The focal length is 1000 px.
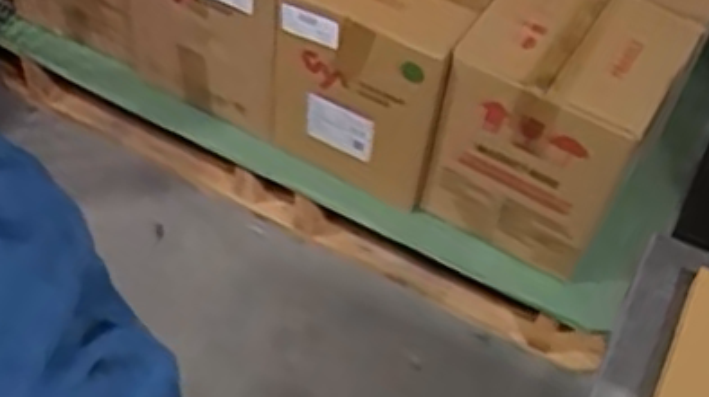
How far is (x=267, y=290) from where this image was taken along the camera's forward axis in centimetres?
133.1

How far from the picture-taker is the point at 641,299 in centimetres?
55.3

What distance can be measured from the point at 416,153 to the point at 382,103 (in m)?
0.081

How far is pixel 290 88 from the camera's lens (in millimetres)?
1236

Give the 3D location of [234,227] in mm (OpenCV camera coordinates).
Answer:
(-165, 40, 1380)

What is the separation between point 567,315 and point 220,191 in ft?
1.652

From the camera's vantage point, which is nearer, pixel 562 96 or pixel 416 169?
pixel 562 96

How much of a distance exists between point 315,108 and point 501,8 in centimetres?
25.3

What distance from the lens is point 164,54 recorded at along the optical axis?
4.375ft

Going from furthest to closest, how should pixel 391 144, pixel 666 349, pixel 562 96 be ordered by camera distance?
pixel 391 144
pixel 562 96
pixel 666 349

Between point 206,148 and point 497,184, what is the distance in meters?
0.421

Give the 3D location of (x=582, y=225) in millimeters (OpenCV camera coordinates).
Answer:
(267, 32, 1175)

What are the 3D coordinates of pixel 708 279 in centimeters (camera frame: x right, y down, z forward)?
(19.7, 4.5, 55.5)

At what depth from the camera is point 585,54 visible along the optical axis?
1132mm

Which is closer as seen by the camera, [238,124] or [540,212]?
[540,212]

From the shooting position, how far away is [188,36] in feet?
4.209

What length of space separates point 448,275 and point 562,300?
0.170 m

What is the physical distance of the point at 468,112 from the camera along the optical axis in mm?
1141

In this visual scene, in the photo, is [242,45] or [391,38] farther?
[242,45]

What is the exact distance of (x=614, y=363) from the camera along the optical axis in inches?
20.56

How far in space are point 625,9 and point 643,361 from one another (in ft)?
2.472

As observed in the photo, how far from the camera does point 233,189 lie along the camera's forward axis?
1.386 metres

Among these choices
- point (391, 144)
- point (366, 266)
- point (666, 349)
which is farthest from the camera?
point (366, 266)
